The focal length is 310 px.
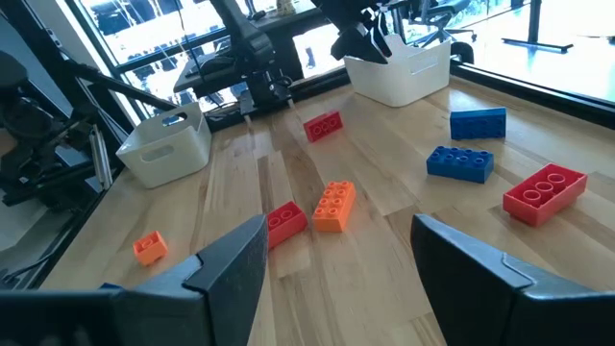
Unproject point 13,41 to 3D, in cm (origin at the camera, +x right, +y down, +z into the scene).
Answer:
(-62.6, -27.5, 64.2)

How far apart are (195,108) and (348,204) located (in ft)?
1.588

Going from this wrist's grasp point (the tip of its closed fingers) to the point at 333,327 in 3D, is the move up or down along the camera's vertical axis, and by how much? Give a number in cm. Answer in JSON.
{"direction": "down", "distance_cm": 10.5}

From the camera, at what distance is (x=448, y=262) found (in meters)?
0.081

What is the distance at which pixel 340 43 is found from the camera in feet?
1.756

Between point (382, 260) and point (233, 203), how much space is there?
24.2 cm

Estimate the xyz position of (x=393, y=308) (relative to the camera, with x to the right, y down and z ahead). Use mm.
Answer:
(64, 108, 249)

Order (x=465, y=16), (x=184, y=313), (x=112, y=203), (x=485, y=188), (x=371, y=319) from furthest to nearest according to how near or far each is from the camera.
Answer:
1. (x=465, y=16)
2. (x=112, y=203)
3. (x=485, y=188)
4. (x=371, y=319)
5. (x=184, y=313)

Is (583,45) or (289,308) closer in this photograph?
(289,308)

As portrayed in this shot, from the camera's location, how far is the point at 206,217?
1.427 feet

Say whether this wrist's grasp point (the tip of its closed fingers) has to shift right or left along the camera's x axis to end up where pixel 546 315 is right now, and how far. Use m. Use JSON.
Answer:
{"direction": "right", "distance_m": 0.029}

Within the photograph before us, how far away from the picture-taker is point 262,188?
45.4 cm

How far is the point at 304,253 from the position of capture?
0.325 meters

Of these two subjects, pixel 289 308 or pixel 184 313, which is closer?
pixel 184 313

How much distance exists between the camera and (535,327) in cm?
5.4

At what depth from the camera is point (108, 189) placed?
62.3cm

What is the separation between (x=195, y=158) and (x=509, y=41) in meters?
3.602

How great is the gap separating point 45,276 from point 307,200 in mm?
384

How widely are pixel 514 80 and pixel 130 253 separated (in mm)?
616

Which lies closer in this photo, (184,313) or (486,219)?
(184,313)

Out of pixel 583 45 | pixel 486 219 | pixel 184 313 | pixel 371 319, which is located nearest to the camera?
pixel 184 313

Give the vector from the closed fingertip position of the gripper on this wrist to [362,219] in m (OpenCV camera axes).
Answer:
(0.043, 0.031, 0.231)

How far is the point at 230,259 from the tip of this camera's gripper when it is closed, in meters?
0.049

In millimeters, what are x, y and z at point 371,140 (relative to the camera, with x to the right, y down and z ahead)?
(88, -51, 480)

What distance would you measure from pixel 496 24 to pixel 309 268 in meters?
4.187

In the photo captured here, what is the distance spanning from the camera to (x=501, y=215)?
29.2 cm

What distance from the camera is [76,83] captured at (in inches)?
24.23
